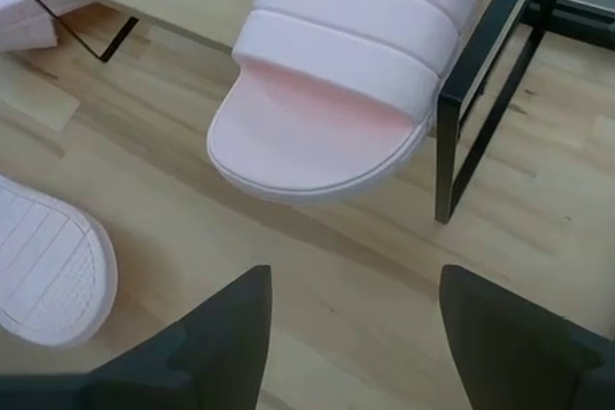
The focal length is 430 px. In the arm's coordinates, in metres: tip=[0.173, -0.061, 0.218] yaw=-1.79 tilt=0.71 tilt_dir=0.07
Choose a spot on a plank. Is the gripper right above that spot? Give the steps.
Plank: pixel (185, 13)
Spot straight below the gripper: (411, 325)
Error right in the picture ≈ -0.125 m
Error up in the picture ≈ 0.189 m
Picture right, in the arm's axes = (cos(yaw), sin(yaw)) = (cos(-1.79), sin(-1.79)) = (-0.217, -0.976)
Picture up, in the arm's axes = (-sin(yaw), cos(yaw)) = (0.976, -0.217)
Move = error right × picture right + error up × picture up = -0.125 × (-0.217, -0.976) + 0.189 × (0.976, -0.217) = (0.212, 0.081) m
Target = tip + move = (0.173, -0.061) + (0.212, 0.081) = (0.385, 0.020) m
Distance to move = √(0.212² + 0.081²) = 0.227 m
Lined up (within 0.02 m)? 0.227 ≥ 0.02, so no
